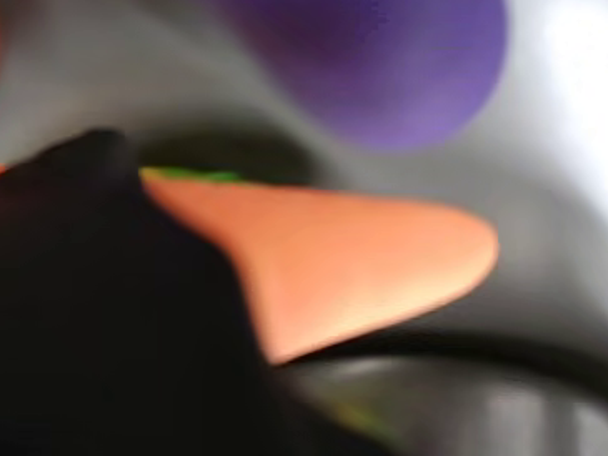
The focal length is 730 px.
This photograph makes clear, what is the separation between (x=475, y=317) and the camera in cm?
21.8

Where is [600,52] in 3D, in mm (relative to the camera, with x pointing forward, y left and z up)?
(131, -61, 36)

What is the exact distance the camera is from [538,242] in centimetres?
18.4

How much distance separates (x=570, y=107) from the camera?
0.145m

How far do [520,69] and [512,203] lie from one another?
44 mm

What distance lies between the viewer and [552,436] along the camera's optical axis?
8.02 inches

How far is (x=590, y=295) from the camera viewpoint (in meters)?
0.200

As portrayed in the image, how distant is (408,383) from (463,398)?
0.018 m

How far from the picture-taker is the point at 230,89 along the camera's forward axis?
15.6cm

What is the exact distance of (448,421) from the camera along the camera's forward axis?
0.670 feet

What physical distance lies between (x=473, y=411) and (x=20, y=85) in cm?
15.6

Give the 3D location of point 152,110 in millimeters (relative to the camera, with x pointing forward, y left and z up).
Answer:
(164, 35, 28)

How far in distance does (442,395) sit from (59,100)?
137 millimetres

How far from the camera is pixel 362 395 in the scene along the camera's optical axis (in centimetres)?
21.7

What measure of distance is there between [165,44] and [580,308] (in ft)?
0.472

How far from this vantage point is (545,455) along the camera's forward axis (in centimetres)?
19.9

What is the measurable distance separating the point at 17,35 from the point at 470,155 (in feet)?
0.352

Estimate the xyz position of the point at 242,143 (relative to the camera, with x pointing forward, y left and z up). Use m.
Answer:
(0.170, 0.014, 0.020)
